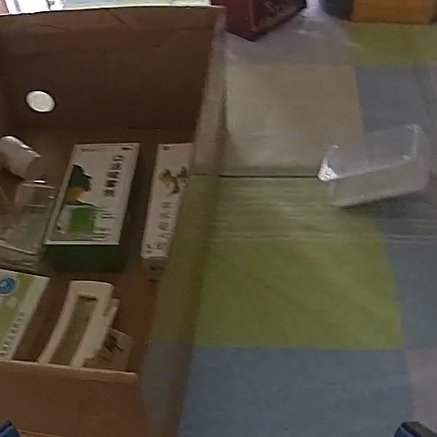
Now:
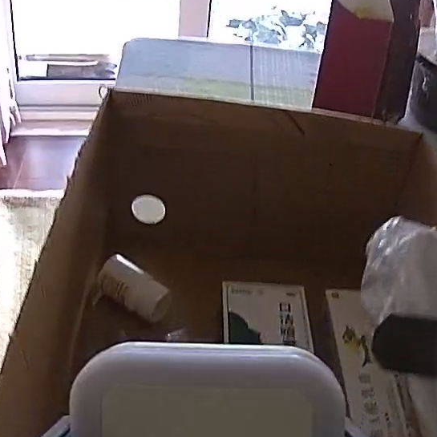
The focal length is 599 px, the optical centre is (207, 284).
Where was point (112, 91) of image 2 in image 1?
out of view
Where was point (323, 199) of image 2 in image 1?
[159, 74]
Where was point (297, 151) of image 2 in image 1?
[126, 40]
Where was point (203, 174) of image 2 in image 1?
[66, 68]
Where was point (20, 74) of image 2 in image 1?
hidden
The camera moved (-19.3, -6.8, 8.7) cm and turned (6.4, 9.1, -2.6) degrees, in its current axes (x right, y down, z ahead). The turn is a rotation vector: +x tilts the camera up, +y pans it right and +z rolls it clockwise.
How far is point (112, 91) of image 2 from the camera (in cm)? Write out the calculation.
Same point in image 1: out of view, so can't triangulate
Depth by eye ~ 36.1 cm
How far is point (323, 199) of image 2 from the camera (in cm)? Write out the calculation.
Same point in image 1: (159, 74)
Lens distortion: too large to triangulate
Depth by eye ~ 40.8 cm
